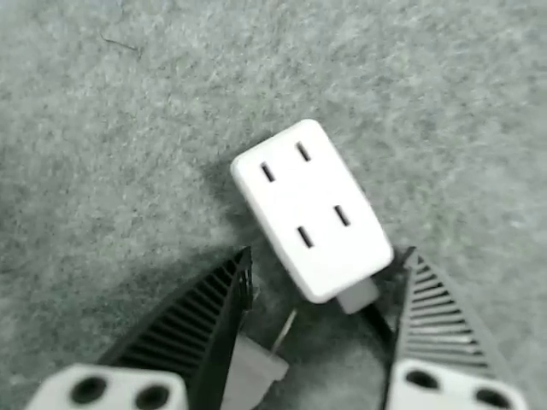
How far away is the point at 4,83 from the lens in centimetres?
14.7

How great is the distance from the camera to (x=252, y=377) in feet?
0.387

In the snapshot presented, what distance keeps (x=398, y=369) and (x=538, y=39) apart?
12.7cm

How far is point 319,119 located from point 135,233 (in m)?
0.074

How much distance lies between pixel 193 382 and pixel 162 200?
0.069 m

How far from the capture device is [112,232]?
132 millimetres

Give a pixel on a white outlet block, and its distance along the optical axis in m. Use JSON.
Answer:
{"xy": [312, 218], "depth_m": 0.107}

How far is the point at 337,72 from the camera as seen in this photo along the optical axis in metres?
0.137

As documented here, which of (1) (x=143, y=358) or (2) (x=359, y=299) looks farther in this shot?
(2) (x=359, y=299)

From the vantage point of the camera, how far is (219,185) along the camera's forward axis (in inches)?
5.19

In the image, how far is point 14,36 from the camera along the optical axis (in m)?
0.151

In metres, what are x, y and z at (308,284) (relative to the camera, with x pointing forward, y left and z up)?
(0.105, -0.010, -0.021)

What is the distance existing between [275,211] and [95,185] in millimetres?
69

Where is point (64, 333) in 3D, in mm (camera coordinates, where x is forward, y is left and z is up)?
(127, 68, -42)

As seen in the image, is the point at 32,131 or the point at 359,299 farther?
the point at 32,131

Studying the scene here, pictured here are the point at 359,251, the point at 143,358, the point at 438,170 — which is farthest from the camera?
the point at 438,170

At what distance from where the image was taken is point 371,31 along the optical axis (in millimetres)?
139

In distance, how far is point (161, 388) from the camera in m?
0.073
